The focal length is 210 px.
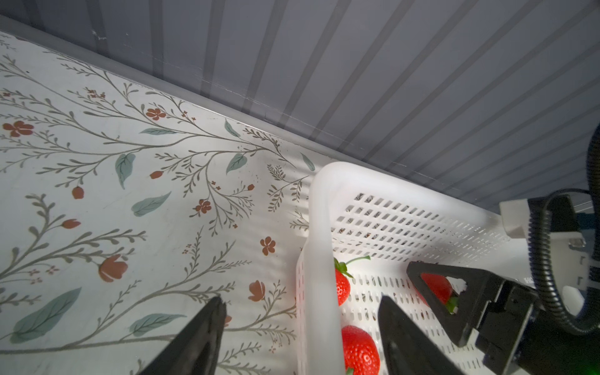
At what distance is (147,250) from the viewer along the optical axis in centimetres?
16.2

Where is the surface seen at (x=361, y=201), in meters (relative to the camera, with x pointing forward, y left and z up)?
(0.172, -0.050, -0.011)

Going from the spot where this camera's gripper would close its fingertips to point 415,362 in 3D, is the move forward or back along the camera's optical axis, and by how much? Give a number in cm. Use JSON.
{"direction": "back", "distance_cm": 3.0}

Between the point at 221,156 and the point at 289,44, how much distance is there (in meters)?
0.143

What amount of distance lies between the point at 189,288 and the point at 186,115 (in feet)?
0.564

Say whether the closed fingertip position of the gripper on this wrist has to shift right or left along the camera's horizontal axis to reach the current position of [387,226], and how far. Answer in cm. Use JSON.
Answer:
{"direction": "right", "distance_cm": 8.5}

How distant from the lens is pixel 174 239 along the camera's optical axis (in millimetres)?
174

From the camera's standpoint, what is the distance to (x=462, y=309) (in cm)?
18.3

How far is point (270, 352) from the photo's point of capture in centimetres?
16.7

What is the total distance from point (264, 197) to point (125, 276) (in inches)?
5.09

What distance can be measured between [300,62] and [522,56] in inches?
10.36

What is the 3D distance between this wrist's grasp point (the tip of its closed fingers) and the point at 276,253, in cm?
11.6

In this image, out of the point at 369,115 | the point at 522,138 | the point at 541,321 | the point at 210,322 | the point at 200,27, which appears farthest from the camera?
the point at 522,138

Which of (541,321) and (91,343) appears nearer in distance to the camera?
(91,343)

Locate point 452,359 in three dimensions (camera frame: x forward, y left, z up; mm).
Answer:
(241, -176, -185)

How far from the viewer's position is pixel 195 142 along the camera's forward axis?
0.225m

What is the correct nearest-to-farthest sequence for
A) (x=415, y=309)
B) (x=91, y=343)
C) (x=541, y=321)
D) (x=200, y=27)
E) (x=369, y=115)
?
(x=91, y=343) < (x=541, y=321) < (x=200, y=27) < (x=415, y=309) < (x=369, y=115)

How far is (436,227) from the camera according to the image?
0.214 meters

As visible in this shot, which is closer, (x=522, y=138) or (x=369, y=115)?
(x=369, y=115)

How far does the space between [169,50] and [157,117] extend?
0.085 meters

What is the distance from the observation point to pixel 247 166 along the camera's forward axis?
0.242 meters

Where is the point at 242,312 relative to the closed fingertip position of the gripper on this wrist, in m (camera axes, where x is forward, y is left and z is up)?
(0.076, 0.046, -0.045)

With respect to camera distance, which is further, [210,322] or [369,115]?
[369,115]

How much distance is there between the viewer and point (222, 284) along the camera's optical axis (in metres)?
0.174

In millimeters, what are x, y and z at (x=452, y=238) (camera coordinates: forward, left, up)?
(232, -168, -53)

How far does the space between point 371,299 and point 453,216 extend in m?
0.117

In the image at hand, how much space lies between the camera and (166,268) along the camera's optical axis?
0.161 metres
